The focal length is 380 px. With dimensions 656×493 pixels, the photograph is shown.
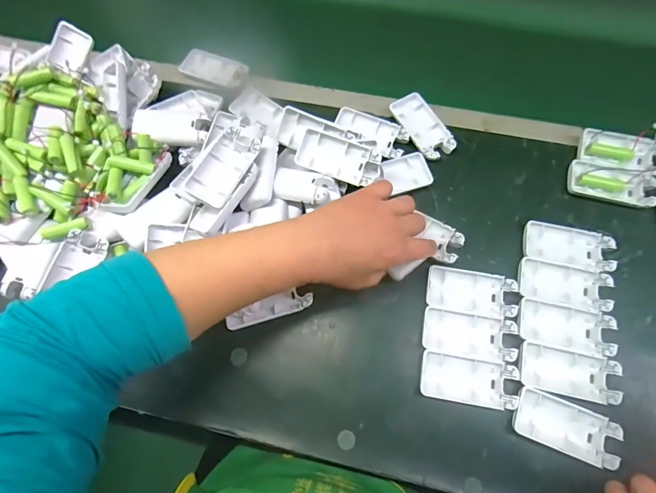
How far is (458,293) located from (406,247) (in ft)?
0.355

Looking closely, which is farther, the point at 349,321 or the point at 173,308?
the point at 349,321

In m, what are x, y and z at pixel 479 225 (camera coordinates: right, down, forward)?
(0.179, -0.025, 0.444)

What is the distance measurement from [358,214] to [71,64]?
0.443 m

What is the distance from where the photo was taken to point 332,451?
0.373 m

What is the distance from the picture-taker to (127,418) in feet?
1.697

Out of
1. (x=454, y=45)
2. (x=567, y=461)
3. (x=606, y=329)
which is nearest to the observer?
(x=567, y=461)

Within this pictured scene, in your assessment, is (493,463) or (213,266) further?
(493,463)

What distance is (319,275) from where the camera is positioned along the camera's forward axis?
1.084 feet

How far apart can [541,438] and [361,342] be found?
191 millimetres

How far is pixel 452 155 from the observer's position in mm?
472

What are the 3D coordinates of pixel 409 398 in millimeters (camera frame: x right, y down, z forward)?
(83, 154, 381)

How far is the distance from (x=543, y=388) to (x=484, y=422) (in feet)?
0.223

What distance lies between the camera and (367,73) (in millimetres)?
612

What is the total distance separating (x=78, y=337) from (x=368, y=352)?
0.868ft

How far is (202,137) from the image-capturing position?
461 mm

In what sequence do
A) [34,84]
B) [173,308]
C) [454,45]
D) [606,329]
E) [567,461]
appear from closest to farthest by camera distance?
[173,308]
[567,461]
[606,329]
[34,84]
[454,45]

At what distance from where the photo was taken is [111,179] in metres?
0.430

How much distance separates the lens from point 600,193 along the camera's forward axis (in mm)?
449

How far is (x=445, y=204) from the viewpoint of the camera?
456 mm

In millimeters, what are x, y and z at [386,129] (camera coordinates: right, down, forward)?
(75, -150, 480)

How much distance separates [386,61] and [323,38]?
0.109m
